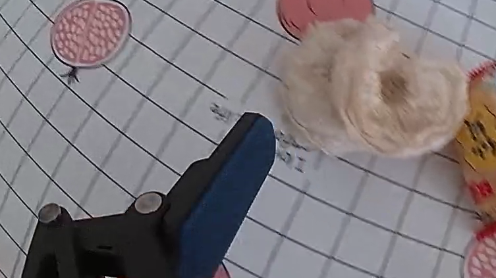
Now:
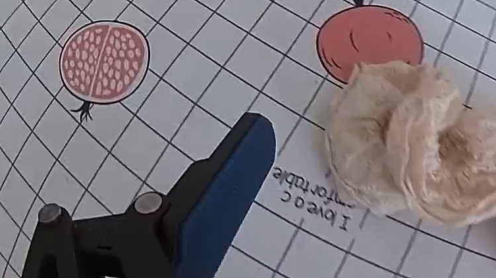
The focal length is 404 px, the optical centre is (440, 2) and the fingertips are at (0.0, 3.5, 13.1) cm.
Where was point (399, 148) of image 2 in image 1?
[340, 83]
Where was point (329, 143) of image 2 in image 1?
[285, 90]
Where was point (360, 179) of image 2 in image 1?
[311, 119]
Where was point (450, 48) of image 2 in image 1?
[399, 9]
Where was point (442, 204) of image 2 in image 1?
[384, 137]
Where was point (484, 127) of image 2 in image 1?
[420, 66]
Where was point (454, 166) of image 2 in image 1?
[396, 104]
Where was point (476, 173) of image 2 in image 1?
[415, 109]
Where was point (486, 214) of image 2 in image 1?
[426, 147]
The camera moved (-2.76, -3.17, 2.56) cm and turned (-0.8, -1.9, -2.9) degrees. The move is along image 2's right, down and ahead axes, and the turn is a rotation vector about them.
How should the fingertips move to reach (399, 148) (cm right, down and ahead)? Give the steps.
Match in image 1: (340, 83)
Lens distortion: small
With the camera's turn undone = (340, 83) rotated by (0.8, 1.9, 2.9) degrees = (351, 72)
Shift in y = 72 - 148 = -76 px
Pixels from centre = 72 - 2 = 70 px
Depth = (focal length * move down - pixels from centre * move ahead) / shift = (404 * (-3.17) - 70 * 2.56) / (-76) = (-1280.68 - 179.2) / (-76) = -1459.88 / (-76) = 19.2 cm
Right of the camera ≈ -2.1 cm
Down from the camera ≈ 7.3 cm
From the fingertips = (right, down, depth) - fingertips = (-2.1, 7.3, 19.2) - (0.0, 3.5, 13.1) = (-2.1, 3.8, 6.1) cm
Between the fingers? no
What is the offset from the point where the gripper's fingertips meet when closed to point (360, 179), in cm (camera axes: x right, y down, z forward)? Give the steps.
Match in image 1: (311, 119)
Lens distortion: too large to triangulate
Depth ≈ 19.0 cm
Right of the camera ≈ -4.1 cm
Down from the camera ≈ 9.1 cm
From the fingertips = (right, down, depth) - fingertips = (-4.1, 9.1, 19.0) - (0.0, 3.5, 13.1) = (-4.1, 5.6, 5.9) cm
Between the fingers? no
